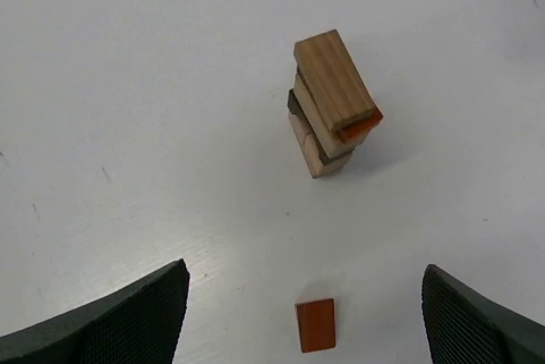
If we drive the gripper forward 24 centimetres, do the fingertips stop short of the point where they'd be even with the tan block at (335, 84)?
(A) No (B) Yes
A
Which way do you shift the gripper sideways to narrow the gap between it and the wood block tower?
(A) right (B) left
A
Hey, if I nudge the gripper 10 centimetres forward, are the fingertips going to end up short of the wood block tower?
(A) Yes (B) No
A
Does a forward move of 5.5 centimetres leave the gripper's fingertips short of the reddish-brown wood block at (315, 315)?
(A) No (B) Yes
B
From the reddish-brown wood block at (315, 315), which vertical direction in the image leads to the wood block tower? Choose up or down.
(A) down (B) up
B
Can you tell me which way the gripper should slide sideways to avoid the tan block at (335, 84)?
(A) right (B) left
B
